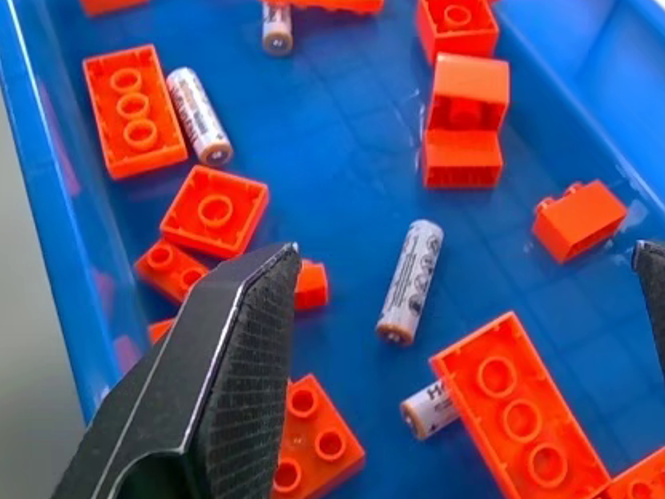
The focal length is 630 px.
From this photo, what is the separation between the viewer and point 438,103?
23.7cm

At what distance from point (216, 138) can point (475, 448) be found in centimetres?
14.2

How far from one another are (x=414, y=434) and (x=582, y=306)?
76 millimetres

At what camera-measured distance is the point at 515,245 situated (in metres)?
0.228

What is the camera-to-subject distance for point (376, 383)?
7.87 inches

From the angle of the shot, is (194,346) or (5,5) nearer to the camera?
(194,346)

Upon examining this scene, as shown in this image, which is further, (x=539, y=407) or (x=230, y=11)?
(x=230, y=11)

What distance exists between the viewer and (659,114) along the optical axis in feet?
0.725

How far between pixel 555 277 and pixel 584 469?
7.0 centimetres

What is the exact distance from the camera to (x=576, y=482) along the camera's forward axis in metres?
0.173

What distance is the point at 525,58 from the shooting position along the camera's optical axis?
27.0cm

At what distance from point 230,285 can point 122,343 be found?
0.329ft

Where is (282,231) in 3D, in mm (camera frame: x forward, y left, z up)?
(229, 18, 7)

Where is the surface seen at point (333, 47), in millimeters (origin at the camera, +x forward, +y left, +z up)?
(278, -1, 90)

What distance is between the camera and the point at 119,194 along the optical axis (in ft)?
0.763

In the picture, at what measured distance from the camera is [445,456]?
7.42 inches

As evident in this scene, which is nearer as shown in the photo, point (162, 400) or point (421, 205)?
point (162, 400)

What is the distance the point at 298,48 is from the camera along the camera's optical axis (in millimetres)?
278

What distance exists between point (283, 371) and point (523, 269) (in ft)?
0.508

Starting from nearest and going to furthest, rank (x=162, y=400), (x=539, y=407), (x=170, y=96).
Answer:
(x=162, y=400) → (x=539, y=407) → (x=170, y=96)

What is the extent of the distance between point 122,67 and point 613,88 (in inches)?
7.67

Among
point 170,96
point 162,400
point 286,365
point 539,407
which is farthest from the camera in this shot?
point 170,96

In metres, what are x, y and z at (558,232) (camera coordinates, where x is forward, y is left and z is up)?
(0.220, -0.081, 0.006)
